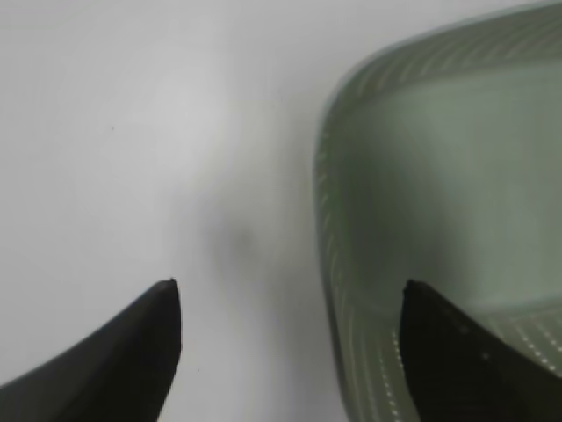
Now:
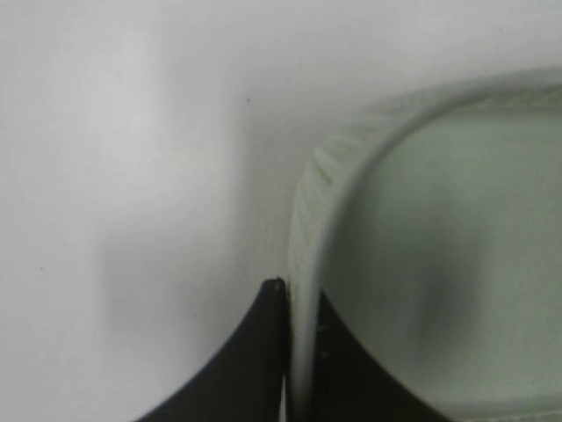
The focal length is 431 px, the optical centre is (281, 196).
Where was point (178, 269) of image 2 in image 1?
[241, 213]
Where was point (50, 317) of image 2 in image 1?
[157, 255]
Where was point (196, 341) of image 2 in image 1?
[259, 267]
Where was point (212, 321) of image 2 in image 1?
[270, 251]
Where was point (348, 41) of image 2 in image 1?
[344, 34]
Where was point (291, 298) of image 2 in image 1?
on the gripper
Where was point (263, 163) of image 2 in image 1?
[294, 129]
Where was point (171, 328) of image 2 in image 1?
[241, 258]
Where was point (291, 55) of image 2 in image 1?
[305, 49]
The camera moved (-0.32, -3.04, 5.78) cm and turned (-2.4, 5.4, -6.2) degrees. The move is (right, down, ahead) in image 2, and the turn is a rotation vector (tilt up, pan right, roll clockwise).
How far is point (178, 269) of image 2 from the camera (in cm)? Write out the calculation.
Match in image 1: (241, 213)
Lens distortion: small
With the camera's turn undone = (241, 213) rotated by (2.4, -5.4, 6.2) degrees = (199, 188)
Parallax in y = 188 − 269 = -81 px
Pixels from centre = 188 − 196 = -8 px
Depth = (focal length × move down − pixels from centre × move ahead) / parallax = (431 × (-3.04) − (-8) × 5.78) / (-81) = (-1310.24 − (-46.24)) / (-81) = -1264 / (-81) = 15.6 cm
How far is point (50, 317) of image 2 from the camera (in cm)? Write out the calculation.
Match in image 1: (157, 255)
Lens distortion: small
With the camera's turn undone = (157, 255) rotated by (2.4, -5.4, 6.2) degrees = (107, 222)
Parallax in y = 222 − 317 = -95 px
Pixels from centre = 222 − 196 = 26 px
Depth = (focal length × move down − pixels from centre × move ahead) / parallax = (431 × (-3.04) − 26 × 5.78) / (-95) = (-1310.24 − 150.28) / (-95) = -1460.52 / (-95) = 15.4 cm
